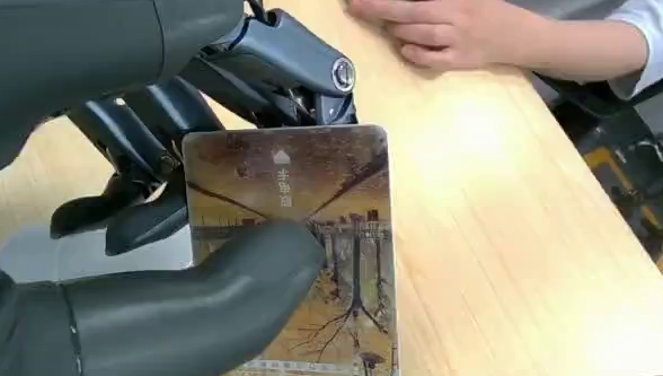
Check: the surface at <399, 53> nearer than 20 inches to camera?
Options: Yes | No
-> Yes
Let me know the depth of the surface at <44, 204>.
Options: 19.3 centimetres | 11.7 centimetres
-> 19.3 centimetres
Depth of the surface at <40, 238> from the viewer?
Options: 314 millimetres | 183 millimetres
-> 183 millimetres
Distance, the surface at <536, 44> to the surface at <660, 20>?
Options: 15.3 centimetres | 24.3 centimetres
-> 15.3 centimetres
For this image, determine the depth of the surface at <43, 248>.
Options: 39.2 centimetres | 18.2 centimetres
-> 18.2 centimetres
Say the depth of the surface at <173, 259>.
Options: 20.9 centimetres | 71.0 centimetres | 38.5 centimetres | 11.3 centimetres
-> 20.9 centimetres
